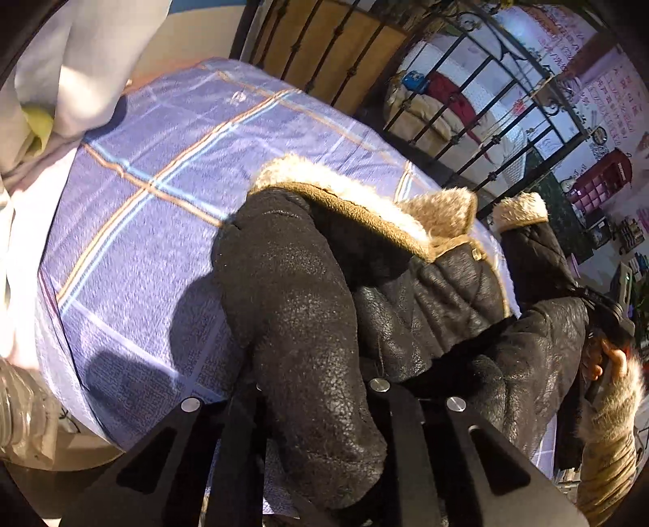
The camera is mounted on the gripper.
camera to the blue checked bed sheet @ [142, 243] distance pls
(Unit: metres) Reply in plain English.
0.199 m.

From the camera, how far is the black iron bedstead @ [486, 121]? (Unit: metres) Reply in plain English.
Estimated at 1.291 m.

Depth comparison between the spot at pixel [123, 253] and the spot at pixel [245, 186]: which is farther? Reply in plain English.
It's the spot at pixel [245, 186].

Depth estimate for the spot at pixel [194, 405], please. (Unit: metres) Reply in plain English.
0.065 m, roughly.

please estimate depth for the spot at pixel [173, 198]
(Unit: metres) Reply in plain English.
Its depth is about 0.232 m.

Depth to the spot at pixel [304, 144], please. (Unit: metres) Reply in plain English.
The depth is 0.358 m.

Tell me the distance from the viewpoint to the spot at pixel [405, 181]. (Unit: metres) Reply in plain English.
I'd say 0.418 m.

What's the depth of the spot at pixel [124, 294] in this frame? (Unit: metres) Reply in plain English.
0.173 m, roughly.

